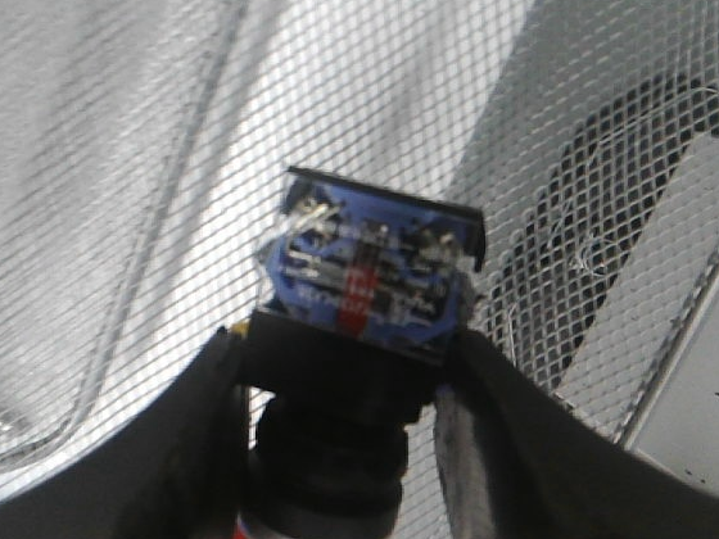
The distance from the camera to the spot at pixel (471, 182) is 10 in.
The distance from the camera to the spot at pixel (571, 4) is 9 in.
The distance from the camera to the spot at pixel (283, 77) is 9 in.
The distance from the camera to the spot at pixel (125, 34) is 9 in.
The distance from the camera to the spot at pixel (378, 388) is 4 in.
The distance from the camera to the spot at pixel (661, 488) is 3 in.
